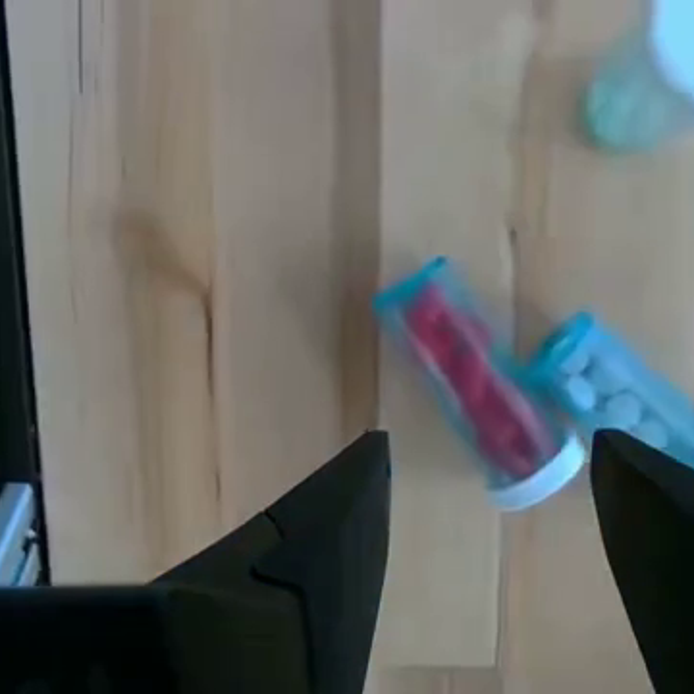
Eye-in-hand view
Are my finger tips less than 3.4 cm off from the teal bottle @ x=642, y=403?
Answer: No.
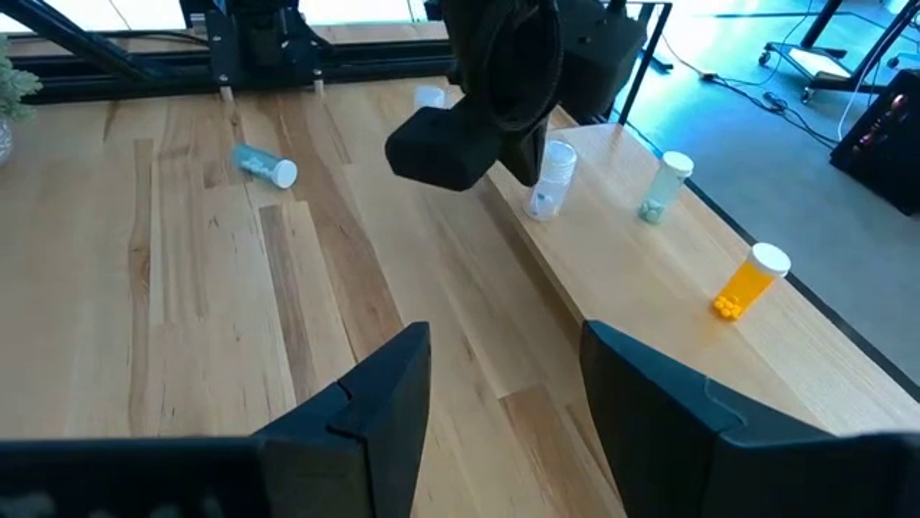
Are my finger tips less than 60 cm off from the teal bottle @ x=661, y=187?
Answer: Yes.
